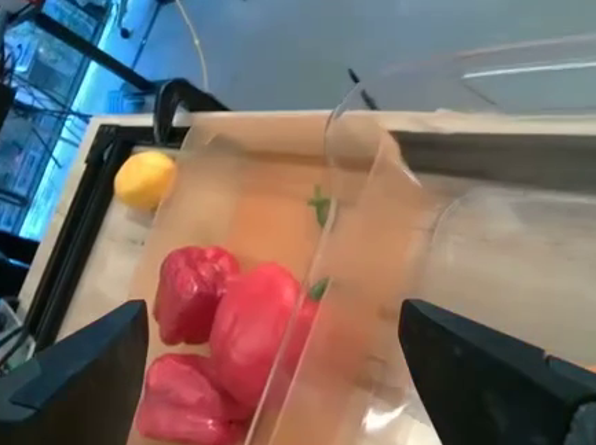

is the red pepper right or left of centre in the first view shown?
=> Left
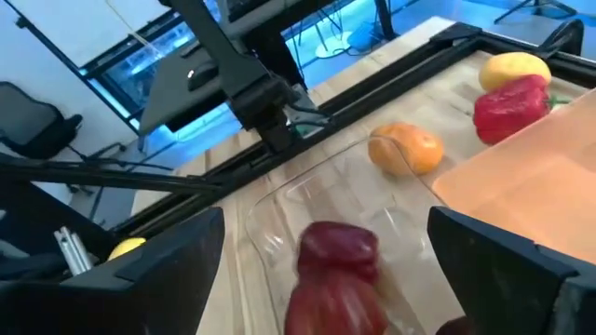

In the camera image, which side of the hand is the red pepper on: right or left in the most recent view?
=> Right
